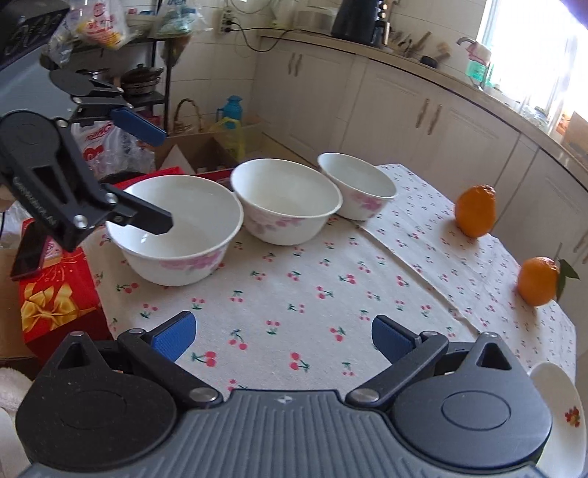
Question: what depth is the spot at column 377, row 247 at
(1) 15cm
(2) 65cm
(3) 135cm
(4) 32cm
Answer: (4) 32cm

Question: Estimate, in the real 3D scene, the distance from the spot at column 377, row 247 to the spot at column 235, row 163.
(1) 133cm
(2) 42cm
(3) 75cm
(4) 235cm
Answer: (3) 75cm

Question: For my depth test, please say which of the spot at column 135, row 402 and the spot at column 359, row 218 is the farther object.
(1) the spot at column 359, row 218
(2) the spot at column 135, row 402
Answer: (1) the spot at column 359, row 218

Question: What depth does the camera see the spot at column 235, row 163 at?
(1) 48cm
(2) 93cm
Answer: (2) 93cm

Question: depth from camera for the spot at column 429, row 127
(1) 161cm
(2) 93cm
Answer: (2) 93cm

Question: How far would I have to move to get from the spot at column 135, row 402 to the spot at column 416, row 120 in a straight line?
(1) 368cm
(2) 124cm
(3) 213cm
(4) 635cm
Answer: (2) 124cm

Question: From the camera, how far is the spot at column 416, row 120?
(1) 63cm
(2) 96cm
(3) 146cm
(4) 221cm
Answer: (2) 96cm

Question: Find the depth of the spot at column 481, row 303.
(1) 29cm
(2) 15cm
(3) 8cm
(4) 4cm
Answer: (1) 29cm

